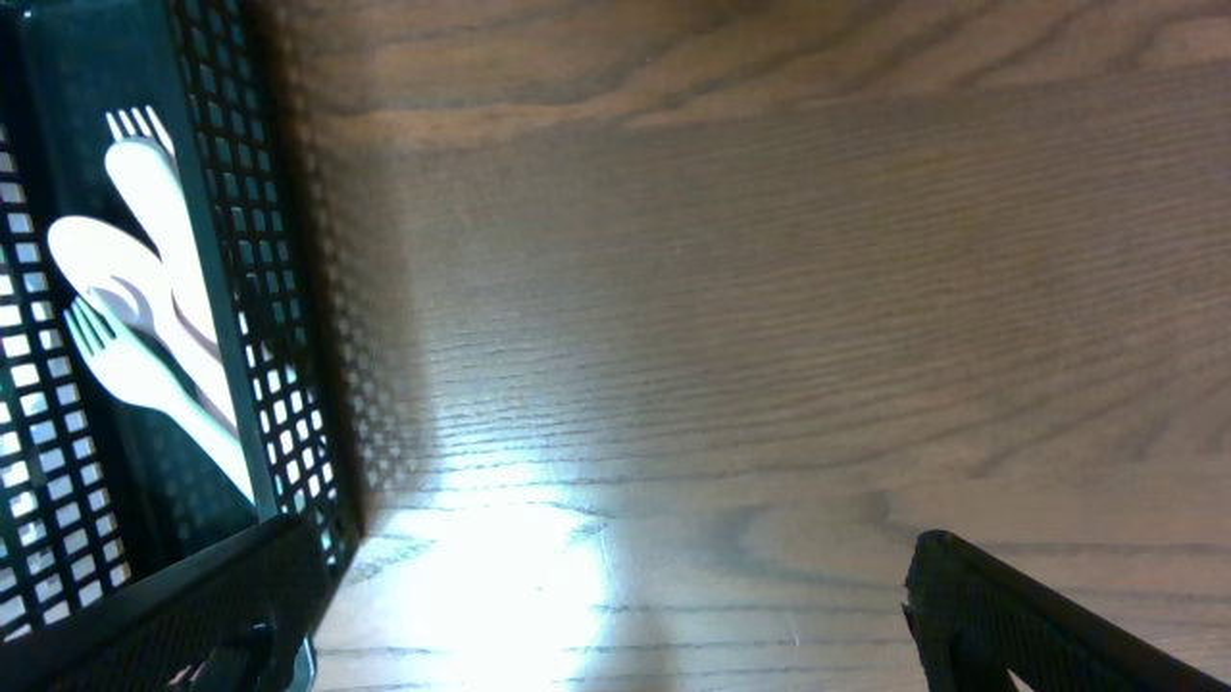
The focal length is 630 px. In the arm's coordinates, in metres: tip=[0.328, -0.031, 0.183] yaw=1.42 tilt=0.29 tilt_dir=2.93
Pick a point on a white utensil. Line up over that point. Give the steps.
White utensil: pixel (129, 371)
Spot straight below the gripper: (604, 360)
Gap right in the image: about -0.199 m
Gap up in the image: about -0.001 m
Image right, in the arm's axes = (cos(yaw), sin(yaw)) = (cos(1.42), sin(1.42)) = (0.150, 0.989)
Image up, in the arm's axes = (-sin(yaw), cos(yaw)) = (-0.989, 0.150)
Move = gap right * image right + gap up * image up = -0.199 * (0.150, 0.989) + (-0.001) * (-0.989, 0.150) = (-0.029, -0.197) m
Goal = tip + move = (0.328, -0.031) + (-0.029, -0.197) = (0.299, -0.228) m
Distance to move = sqrt((-0.029)^2 + (-0.197)^2) = 0.199 m
Already lined up (within 0.02 m)? 0.199 >= 0.02, so no
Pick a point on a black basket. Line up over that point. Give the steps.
Black basket: pixel (122, 500)
Spot straight below the gripper: (604, 360)
Gap right in the image: about -0.223 m
Gap up in the image: about -0.064 m
Image right, in the arm's axes = (cos(yaw), sin(yaw)) = (cos(1.42), sin(1.42)) = (0.150, 0.989)
Image up, in the arm's axes = (-sin(yaw), cos(yaw)) = (-0.989, 0.150)
Move = gap right * image right + gap up * image up = -0.223 * (0.150, 0.989) + (-0.064) * (-0.989, 0.150) = (0.030, -0.230) m
Goal = tip + move = (0.328, -0.031) + (0.030, -0.230) = (0.358, -0.261) m
Distance to move = sqrt(0.030^2 + (-0.230)^2) = 0.232 m
Already lined up (within 0.02 m)? 0.232 >= 0.02, so no
